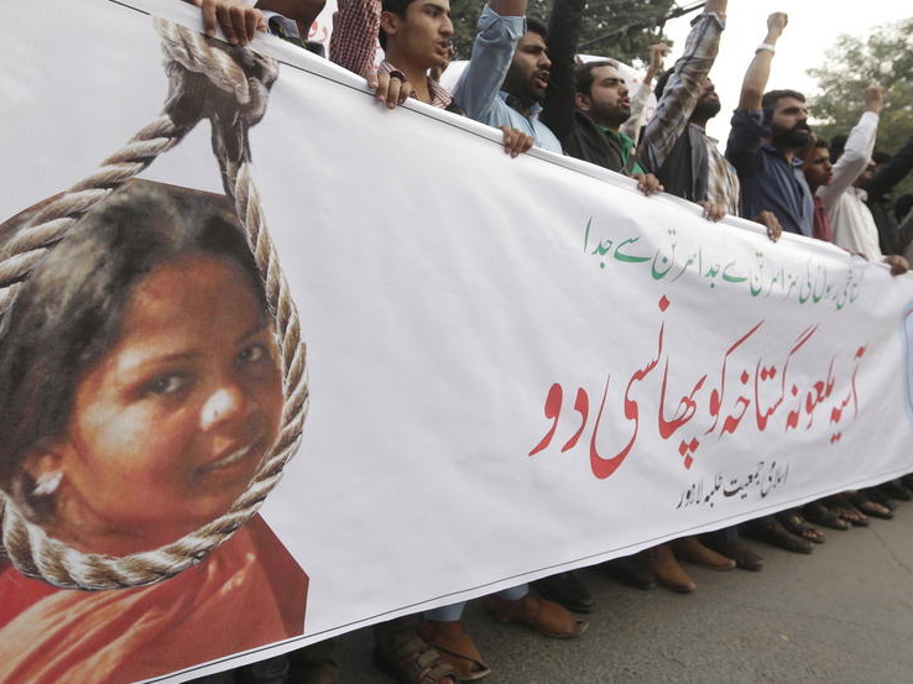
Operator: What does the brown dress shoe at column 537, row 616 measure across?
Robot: Roughly 8.3 cm.
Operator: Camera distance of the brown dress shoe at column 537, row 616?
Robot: Roughly 229.2 cm.
